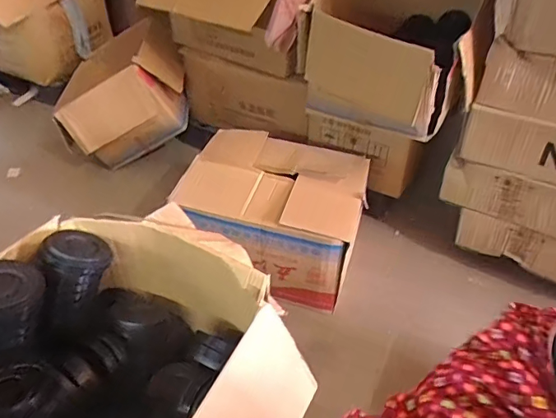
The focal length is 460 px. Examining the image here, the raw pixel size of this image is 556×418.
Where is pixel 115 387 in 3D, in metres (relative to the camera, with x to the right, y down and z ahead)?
(-0.275, 0.301, 0.786)

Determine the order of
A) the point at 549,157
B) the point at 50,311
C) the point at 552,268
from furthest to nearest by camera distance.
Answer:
the point at 552,268 → the point at 549,157 → the point at 50,311

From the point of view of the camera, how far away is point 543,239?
151.7 cm

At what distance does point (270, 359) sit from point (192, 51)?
1.68m

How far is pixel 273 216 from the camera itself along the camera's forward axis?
1.45 m

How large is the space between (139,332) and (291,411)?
32.2cm

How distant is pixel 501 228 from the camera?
62.54 inches

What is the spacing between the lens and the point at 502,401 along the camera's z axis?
321 mm

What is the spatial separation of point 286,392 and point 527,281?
1251 mm

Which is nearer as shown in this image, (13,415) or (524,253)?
(13,415)

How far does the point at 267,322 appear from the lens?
749mm

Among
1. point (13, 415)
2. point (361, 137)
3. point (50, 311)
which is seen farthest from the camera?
point (361, 137)

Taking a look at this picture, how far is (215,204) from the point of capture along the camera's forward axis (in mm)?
1494

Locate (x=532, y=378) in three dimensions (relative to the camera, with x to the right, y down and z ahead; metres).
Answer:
(0.177, 0.118, 0.323)

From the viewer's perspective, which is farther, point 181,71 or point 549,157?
point 181,71

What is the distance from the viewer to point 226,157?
172.4 centimetres

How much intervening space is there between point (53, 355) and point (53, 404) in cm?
12.0

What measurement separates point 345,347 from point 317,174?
22.96 inches

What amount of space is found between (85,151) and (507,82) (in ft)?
5.73

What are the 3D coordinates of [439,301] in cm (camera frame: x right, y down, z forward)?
(59.1, 33.8, 169.7)

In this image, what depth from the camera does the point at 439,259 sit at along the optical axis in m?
1.80

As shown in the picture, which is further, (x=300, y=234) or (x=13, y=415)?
(x=300, y=234)

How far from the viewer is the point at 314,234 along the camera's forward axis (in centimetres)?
139.5
